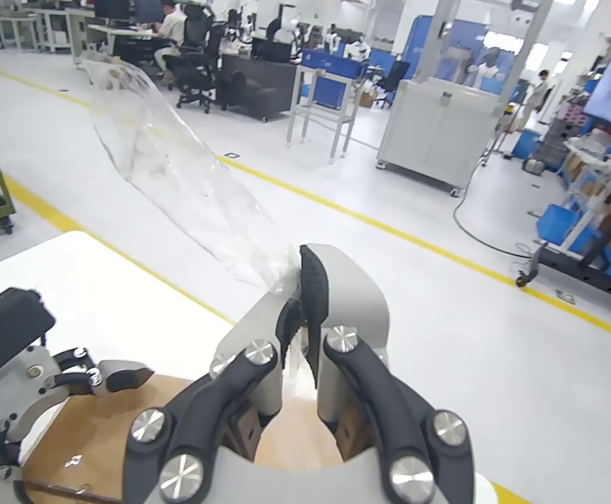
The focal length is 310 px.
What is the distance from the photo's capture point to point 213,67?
3715 mm

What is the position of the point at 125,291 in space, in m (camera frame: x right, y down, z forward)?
(-0.359, 0.080, 0.593)

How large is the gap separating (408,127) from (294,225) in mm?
1860

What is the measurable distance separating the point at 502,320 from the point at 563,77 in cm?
525.8

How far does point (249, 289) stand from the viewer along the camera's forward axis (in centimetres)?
152.8

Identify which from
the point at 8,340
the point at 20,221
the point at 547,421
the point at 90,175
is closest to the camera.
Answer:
the point at 8,340

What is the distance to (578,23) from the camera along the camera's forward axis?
4267 mm

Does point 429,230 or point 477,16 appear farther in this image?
point 477,16

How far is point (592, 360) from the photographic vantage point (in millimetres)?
1553

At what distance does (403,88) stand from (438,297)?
2.213m

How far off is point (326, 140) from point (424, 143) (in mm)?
1199

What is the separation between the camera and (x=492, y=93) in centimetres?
281.8

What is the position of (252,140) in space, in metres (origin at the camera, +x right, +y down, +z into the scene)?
(-0.586, -1.144, 3.261)

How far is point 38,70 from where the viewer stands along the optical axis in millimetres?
3936

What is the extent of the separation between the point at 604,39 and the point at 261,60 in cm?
502.7

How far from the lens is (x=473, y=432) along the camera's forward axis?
3.637 ft

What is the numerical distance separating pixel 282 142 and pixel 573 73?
15.983 feet

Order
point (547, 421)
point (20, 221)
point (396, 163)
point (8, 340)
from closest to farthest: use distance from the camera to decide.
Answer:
1. point (8, 340)
2. point (547, 421)
3. point (20, 221)
4. point (396, 163)

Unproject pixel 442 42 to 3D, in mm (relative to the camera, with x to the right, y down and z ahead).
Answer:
(1241, -1909, 2807)

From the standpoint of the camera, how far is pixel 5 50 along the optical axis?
4.461 meters

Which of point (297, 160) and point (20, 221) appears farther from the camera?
point (297, 160)

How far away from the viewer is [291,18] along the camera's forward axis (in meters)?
3.601

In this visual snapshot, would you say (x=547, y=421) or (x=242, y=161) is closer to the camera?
(x=547, y=421)
